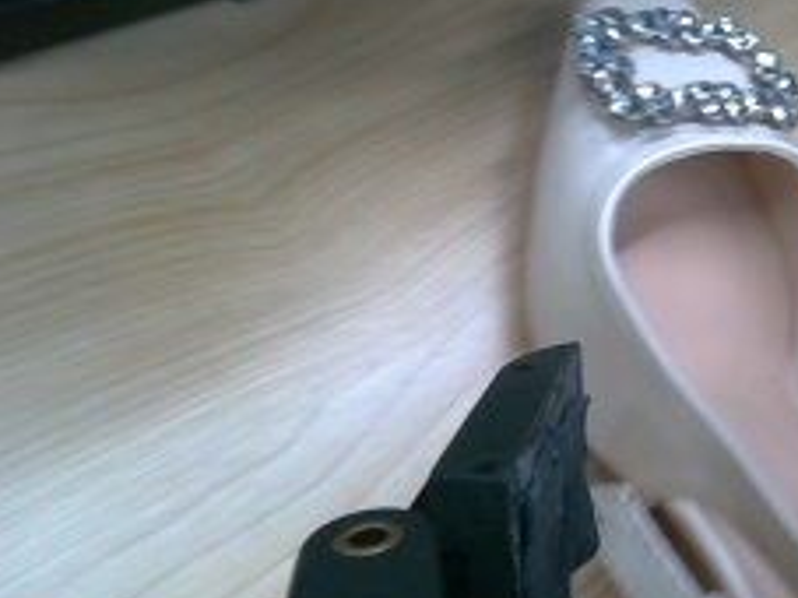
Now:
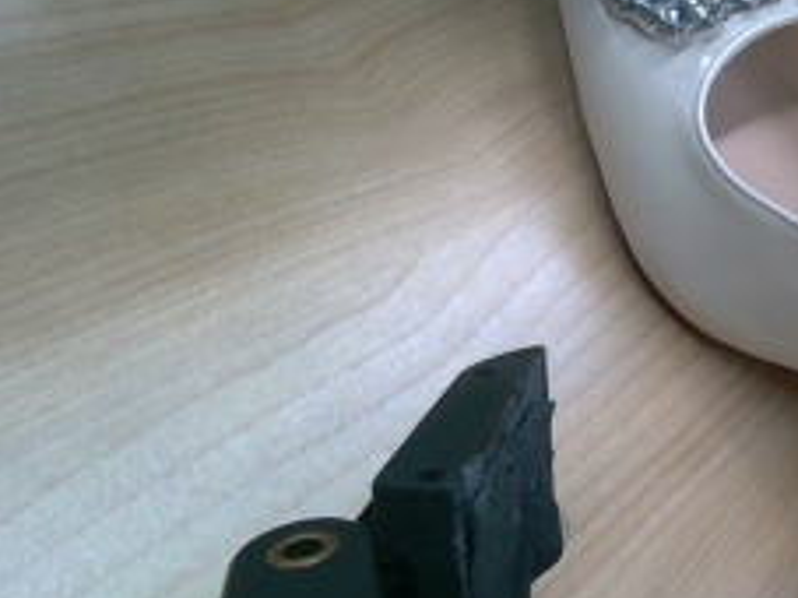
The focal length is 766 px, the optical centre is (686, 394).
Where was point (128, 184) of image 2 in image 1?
[16, 347]
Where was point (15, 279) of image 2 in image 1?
out of view
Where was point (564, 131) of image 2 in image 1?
[489, 251]
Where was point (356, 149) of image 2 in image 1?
[264, 289]
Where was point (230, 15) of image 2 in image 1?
[136, 153]
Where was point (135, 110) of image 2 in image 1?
[28, 266]
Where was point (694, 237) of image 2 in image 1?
[604, 385]
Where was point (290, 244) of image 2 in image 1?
[186, 399]
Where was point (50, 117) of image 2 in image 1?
out of view
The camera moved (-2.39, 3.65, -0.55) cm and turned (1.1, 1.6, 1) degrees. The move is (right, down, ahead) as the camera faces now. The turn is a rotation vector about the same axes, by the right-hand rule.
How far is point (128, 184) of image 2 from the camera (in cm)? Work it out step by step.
Same point in image 1: (16, 347)
Lens distortion: too large to triangulate
Depth by eye ≈ 14.6 cm
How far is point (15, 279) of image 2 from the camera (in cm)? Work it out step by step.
Same point in image 1: out of view, so can't triangulate
Depth by eye ≈ 13.2 cm
